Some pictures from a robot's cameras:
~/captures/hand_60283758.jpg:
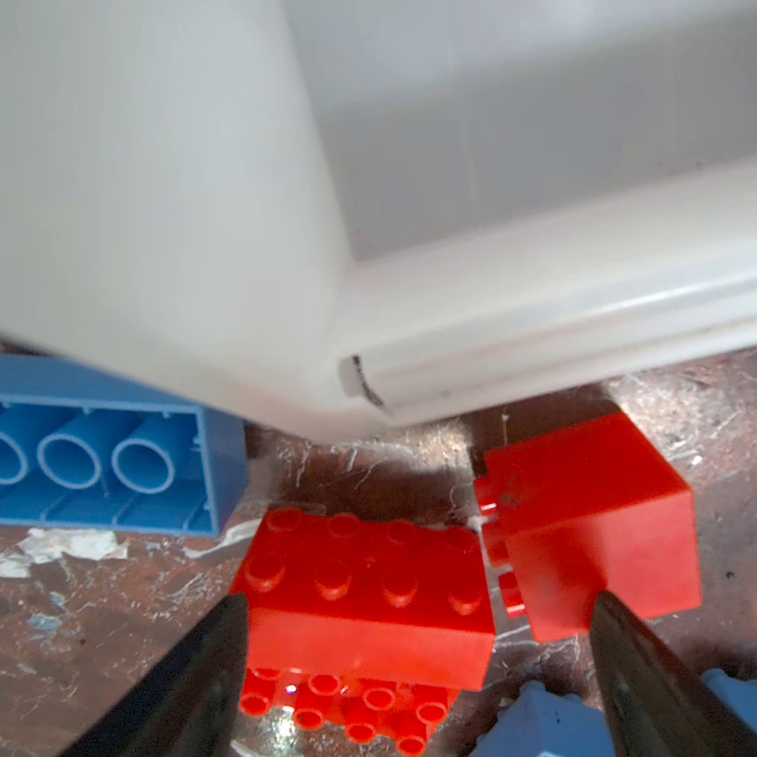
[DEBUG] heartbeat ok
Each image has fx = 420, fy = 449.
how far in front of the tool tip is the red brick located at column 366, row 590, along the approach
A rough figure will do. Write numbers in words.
One centimetre.
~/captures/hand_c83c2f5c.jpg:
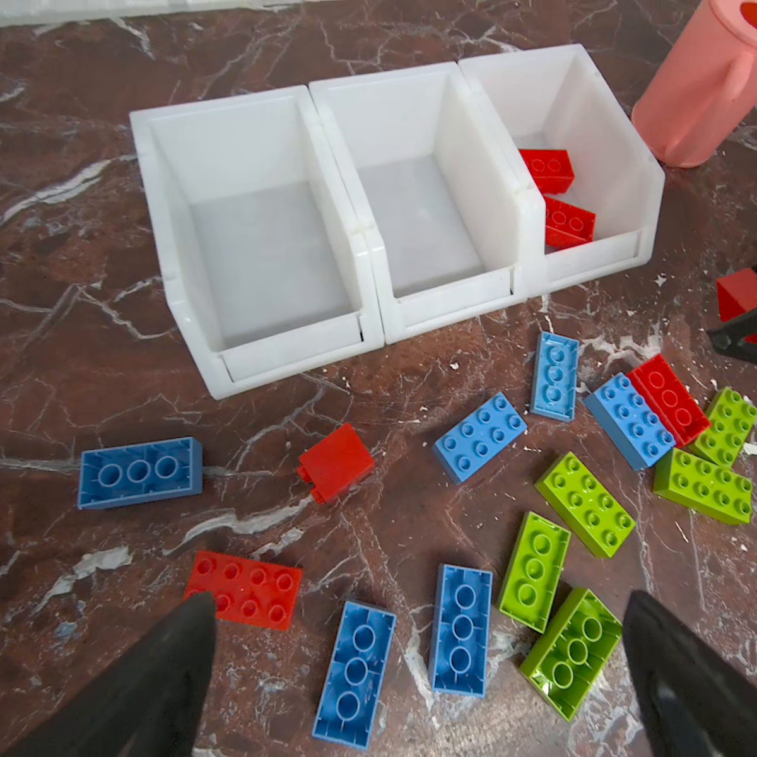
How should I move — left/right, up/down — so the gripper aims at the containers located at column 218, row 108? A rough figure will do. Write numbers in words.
Thirteen centimetres to the left, eleven centimetres up.
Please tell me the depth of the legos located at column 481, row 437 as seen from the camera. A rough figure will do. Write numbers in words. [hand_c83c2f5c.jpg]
Thirty centimetres.
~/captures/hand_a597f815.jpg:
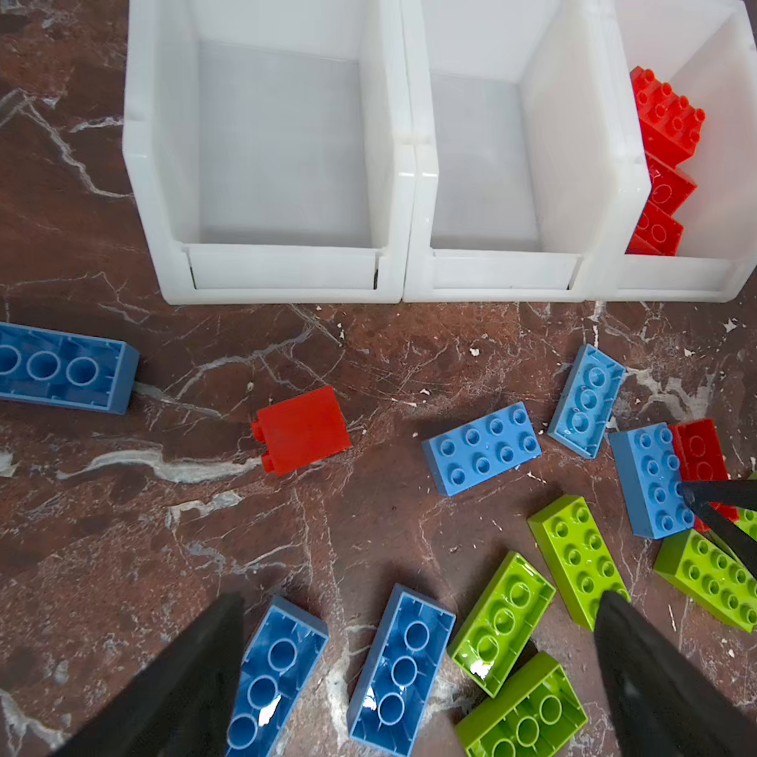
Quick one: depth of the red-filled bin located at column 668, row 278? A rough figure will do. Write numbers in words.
Twenty-eight centimetres.
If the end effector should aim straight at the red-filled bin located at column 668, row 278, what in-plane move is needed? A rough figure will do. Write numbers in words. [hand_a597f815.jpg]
Seventeen centimetres to the right, two centimetres up.
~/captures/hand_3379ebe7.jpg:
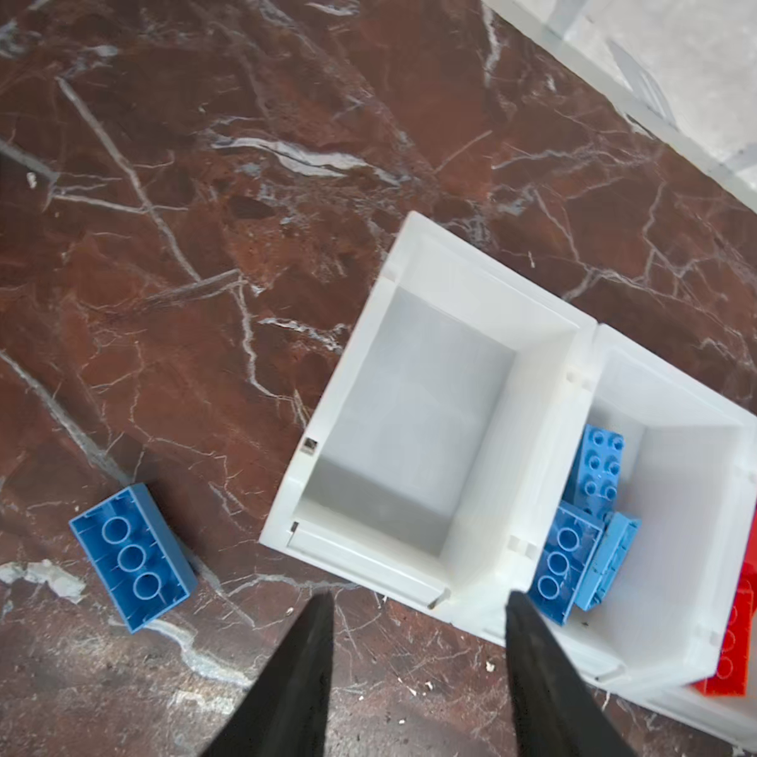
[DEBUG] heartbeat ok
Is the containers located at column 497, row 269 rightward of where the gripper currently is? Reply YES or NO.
YES.
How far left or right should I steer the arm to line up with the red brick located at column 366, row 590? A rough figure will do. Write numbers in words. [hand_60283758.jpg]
One centimetre to the left.
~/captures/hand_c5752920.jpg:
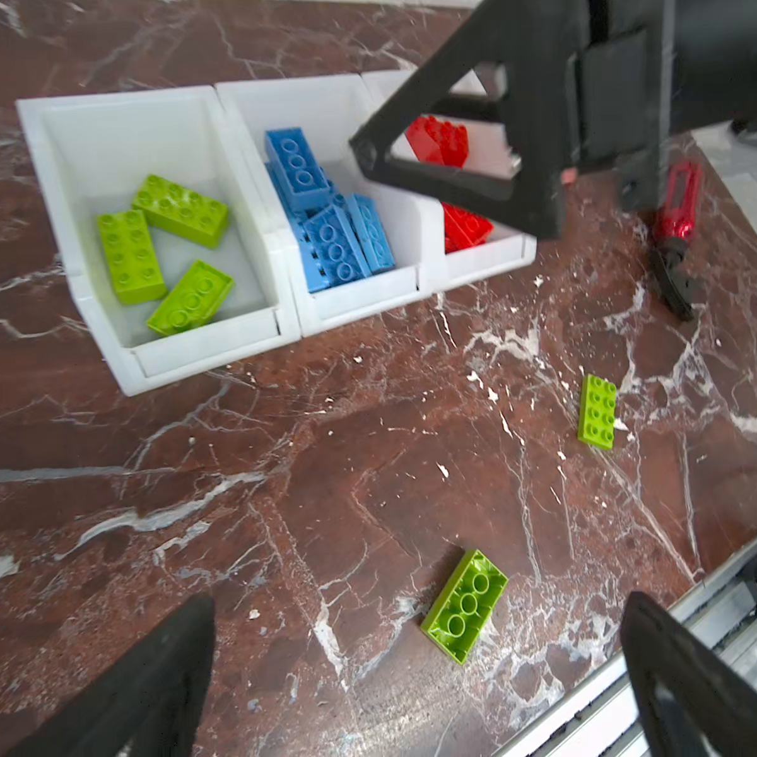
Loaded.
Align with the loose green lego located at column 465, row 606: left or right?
Right.
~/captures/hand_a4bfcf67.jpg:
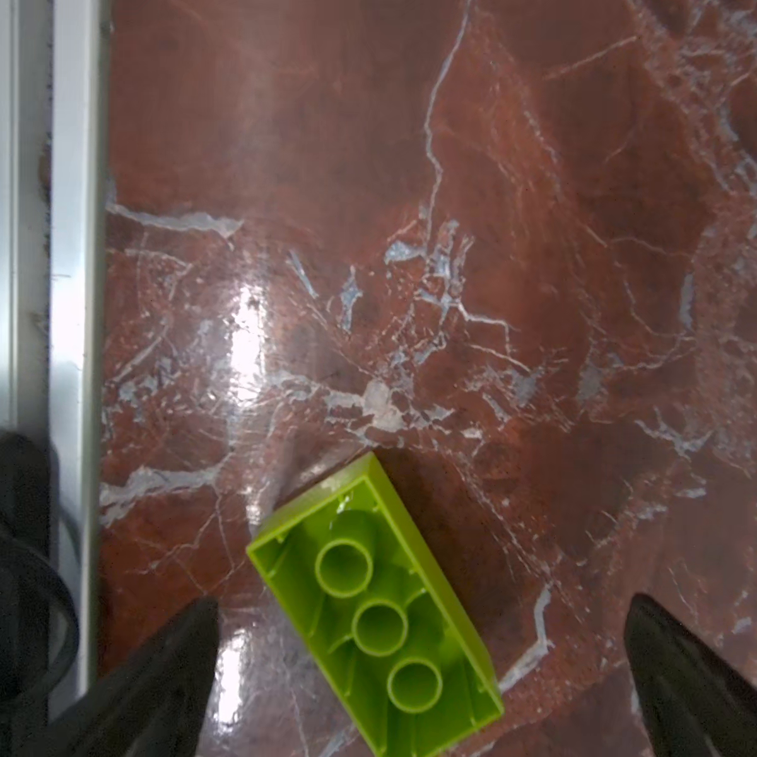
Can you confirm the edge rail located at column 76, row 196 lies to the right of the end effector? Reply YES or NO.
NO.
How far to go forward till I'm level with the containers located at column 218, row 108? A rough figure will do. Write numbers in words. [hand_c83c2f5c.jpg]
Twenty-eight centimetres.
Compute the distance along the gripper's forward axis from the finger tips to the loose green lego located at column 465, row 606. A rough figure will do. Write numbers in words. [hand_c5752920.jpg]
Fourteen centimetres.
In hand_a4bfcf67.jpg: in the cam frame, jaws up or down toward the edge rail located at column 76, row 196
Up.
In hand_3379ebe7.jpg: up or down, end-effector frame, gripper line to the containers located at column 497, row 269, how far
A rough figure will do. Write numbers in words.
Three centimetres up.
